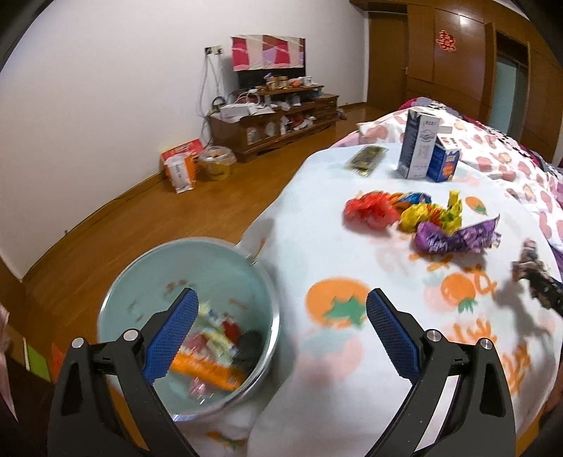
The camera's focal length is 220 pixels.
**Question:** please estimate depth for the spot at pixel (153, 268)
Round it.
**Answer:** Approximately 27cm.

**Question:** Say the depth of the spot at pixel (453, 122). Round it.
**Answer:** Estimated at 85cm.

**Question:** Distance, the spot at pixel (153, 268) to the spot at pixel (445, 114)? Round it.
**Answer:** Somewhere around 158cm.

